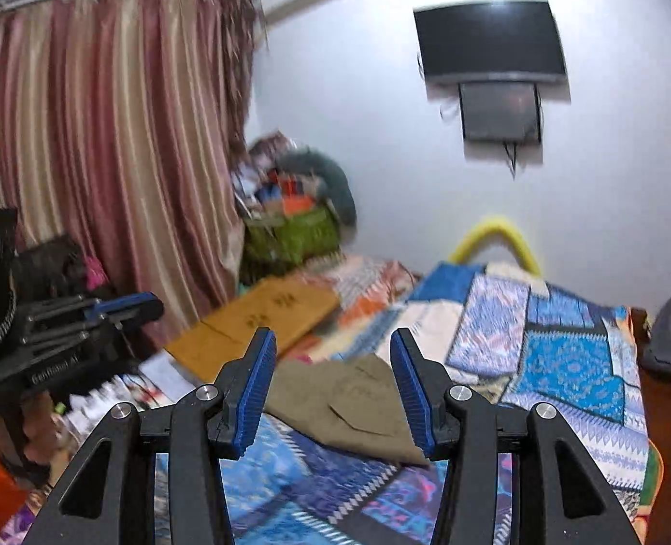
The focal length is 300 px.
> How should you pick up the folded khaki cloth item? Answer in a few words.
Pinch a fold and lift gently.
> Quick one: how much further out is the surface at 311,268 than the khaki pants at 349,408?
~84.2 cm
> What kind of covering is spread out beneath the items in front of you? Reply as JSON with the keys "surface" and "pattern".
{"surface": "fabric bedspread", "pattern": "multicoloured patchwork"}
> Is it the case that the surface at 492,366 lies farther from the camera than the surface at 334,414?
yes
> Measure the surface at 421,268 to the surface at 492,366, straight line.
~123.3 cm
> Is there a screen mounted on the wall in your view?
Yes, a dark flat screen is mounted high on the wall.
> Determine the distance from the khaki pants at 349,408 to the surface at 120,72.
~195.5 cm
